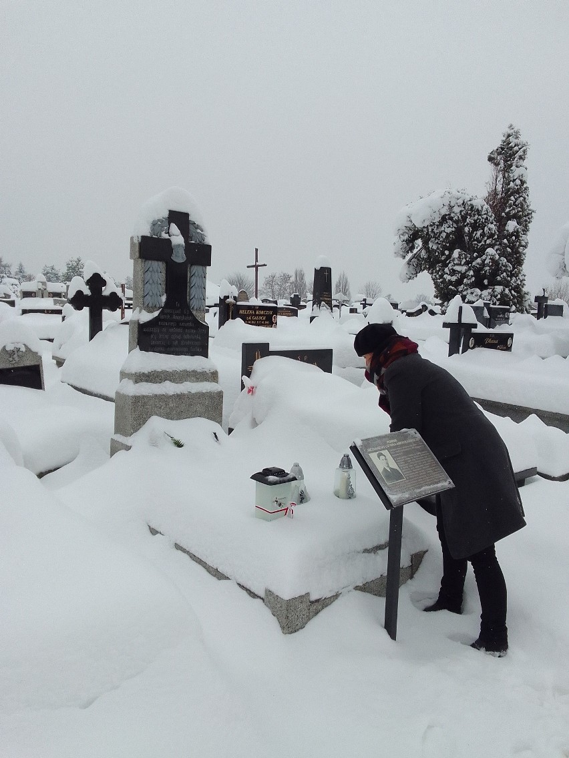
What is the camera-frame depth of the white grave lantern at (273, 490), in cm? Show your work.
Opposite edges: (271, 467), (271, 520)
Physical size parallel to the image plane ≈ 33.5 cm
Size in the image = 520 - 467 = 53 px
Focal length ≈ 510 px
Distance = focal length · physical size / size in the image = 510 · 33.5 / 53 = 322.4 cm
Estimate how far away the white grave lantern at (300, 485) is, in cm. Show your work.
Opposite edges: (294, 463), (304, 503)
Physical size parallel to the image plane ≈ 28.4 cm
Size in the image = √((304 - 294)² + (503 - 463)²) = 41 px
Distance = focal length · physical size / size in the image = 510 · 28.4 / 41 = 353.3 cm
